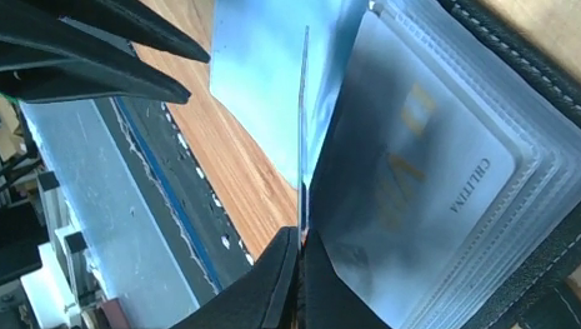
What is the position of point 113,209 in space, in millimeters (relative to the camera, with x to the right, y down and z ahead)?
(-174, 44, 540)

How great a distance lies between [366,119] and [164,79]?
77 mm

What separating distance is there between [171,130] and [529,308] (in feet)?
0.80

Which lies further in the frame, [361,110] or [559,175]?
[361,110]

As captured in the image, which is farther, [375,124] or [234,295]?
[375,124]

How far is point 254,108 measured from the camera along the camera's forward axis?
0.674 feet

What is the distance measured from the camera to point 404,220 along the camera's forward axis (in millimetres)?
139

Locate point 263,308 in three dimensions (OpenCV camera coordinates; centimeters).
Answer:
(-0.4, 2.3, 8.7)

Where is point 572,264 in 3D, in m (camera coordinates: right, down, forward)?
(0.062, 0.022, 0.114)

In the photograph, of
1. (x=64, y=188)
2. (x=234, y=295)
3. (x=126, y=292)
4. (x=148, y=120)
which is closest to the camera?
(x=234, y=295)

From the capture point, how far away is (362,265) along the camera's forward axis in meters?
0.16

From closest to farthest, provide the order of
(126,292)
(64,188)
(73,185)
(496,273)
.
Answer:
(496,273)
(126,292)
(73,185)
(64,188)

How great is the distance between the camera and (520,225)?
0.11m

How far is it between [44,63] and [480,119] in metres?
0.15

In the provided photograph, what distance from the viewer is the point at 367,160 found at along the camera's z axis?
0.14 meters

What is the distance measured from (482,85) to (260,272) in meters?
0.06

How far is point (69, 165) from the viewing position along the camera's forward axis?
686mm

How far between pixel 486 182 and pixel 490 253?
0.062 feet

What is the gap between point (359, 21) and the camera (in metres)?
0.14

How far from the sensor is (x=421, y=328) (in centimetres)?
15.0

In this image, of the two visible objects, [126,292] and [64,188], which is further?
[64,188]

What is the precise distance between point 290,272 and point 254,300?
1.6cm

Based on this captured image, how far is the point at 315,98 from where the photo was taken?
0.17m
